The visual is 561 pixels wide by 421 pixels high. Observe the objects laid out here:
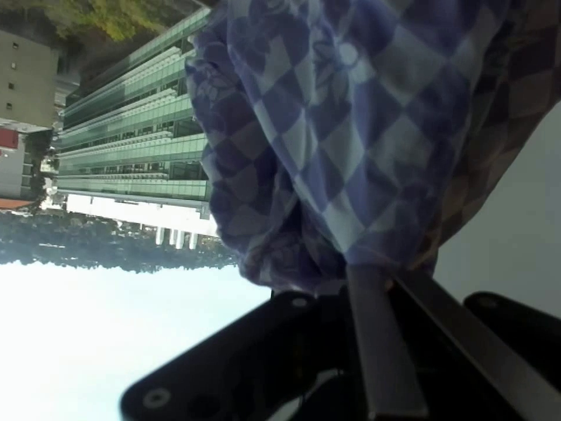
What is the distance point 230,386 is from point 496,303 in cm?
7.8

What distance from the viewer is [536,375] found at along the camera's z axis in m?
0.083

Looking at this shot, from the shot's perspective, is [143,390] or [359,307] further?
[359,307]

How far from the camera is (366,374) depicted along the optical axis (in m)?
0.083

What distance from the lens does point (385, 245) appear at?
13.4cm

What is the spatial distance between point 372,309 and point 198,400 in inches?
2.05

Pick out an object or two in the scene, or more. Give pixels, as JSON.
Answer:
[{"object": "purple checked cloth", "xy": [364, 140]}]

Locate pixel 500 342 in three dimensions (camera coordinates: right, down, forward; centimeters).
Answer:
(4.9, 2.9, 9.4)

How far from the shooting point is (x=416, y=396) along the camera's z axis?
0.074 metres

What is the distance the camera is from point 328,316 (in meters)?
0.121

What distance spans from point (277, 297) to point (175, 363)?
0.037 metres

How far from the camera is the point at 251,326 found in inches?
4.12

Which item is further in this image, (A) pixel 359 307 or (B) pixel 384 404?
(A) pixel 359 307

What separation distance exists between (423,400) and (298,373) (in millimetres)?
52

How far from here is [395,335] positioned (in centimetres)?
9.6

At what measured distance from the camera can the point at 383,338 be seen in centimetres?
9.4

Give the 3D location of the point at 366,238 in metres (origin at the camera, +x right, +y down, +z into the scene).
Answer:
(0.027, 0.009, 0.135)
